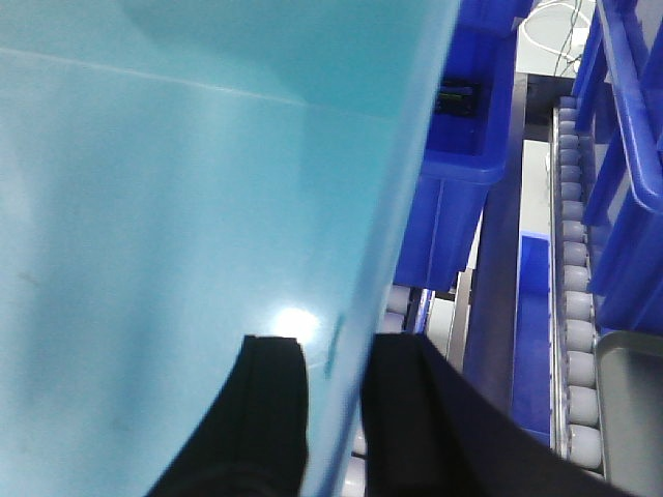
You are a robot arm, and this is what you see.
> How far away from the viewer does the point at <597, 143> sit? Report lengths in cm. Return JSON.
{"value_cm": 64.4}
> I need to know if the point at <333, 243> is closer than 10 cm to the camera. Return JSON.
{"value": false}
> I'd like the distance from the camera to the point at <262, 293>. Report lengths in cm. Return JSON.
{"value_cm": 21.2}
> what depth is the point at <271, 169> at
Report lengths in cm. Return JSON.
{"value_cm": 22.5}
